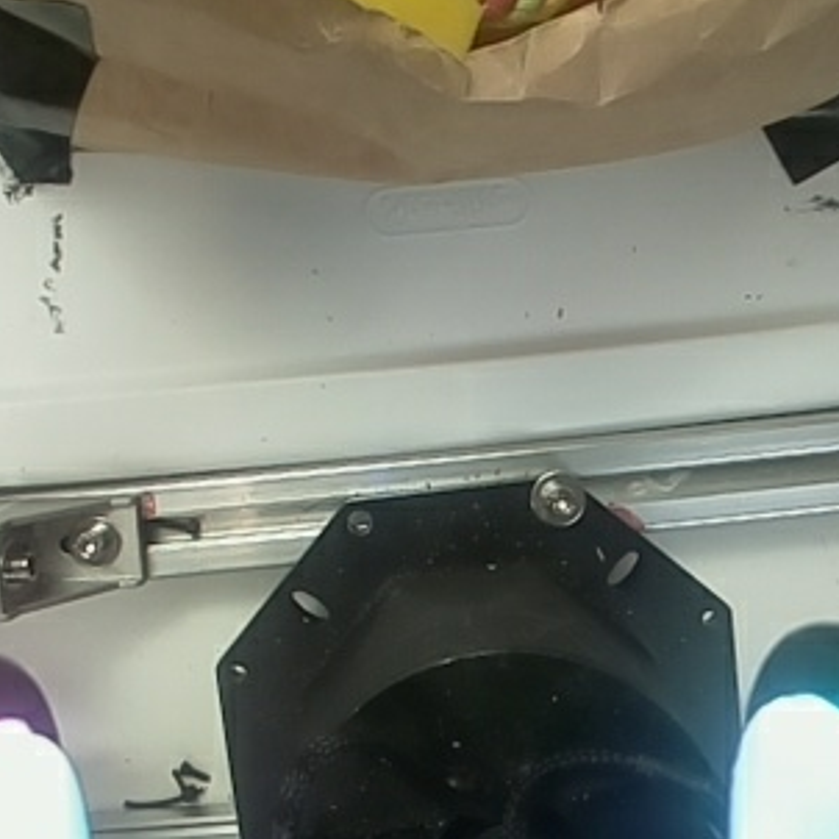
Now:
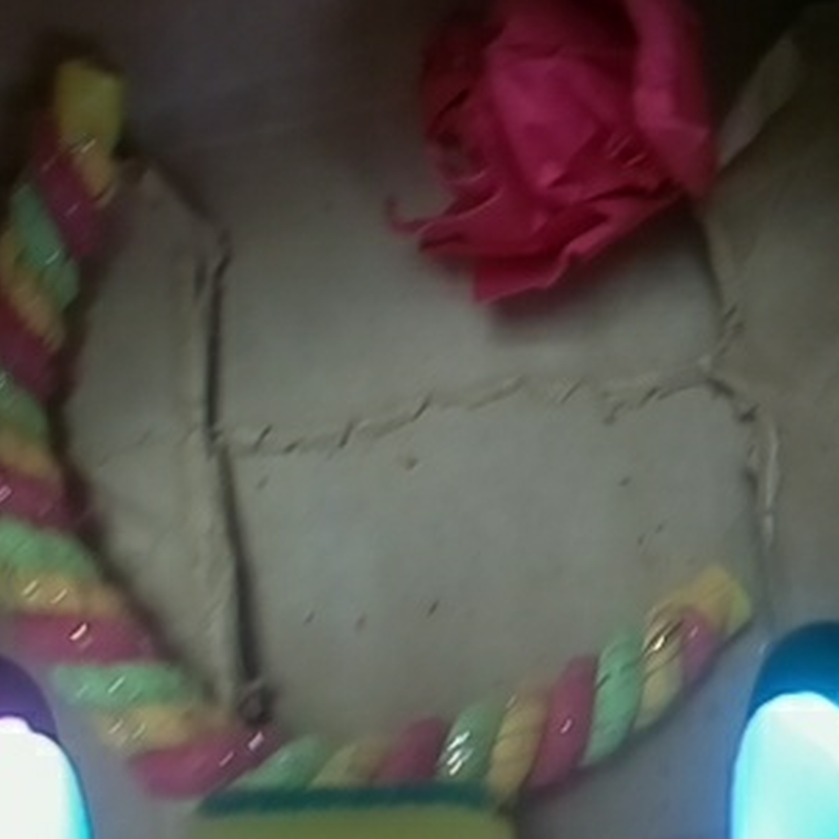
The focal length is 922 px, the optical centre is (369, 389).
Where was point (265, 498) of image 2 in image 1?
out of view
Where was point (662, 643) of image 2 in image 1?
out of view
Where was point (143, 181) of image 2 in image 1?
out of view
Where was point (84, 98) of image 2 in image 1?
out of view
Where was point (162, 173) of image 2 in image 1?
out of view
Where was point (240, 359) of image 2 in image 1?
out of view
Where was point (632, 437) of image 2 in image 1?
out of view
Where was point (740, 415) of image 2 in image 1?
out of view
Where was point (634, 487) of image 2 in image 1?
out of view
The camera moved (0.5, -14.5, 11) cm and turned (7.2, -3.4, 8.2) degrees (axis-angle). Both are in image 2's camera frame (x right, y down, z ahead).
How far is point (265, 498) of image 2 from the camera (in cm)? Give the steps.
In image 1: out of view, so can't triangulate
Depth ≈ 18.4 cm
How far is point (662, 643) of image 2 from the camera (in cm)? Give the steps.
In image 1: out of view, so can't triangulate
Depth ≈ 16.8 cm
